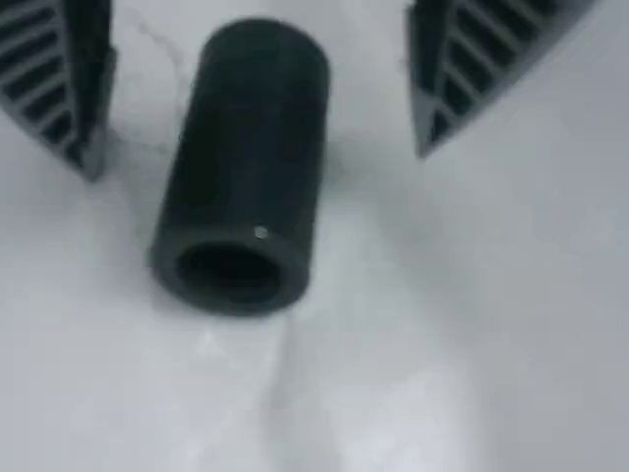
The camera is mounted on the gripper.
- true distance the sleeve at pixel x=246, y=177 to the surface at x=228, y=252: 23 millimeters
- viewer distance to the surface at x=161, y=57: 102 millimeters
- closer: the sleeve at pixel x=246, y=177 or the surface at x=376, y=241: the sleeve at pixel x=246, y=177
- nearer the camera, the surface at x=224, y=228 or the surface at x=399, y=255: the surface at x=224, y=228
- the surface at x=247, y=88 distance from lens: 78 millimeters
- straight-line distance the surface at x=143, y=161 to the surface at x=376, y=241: 54 millimeters
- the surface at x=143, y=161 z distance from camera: 98 millimeters
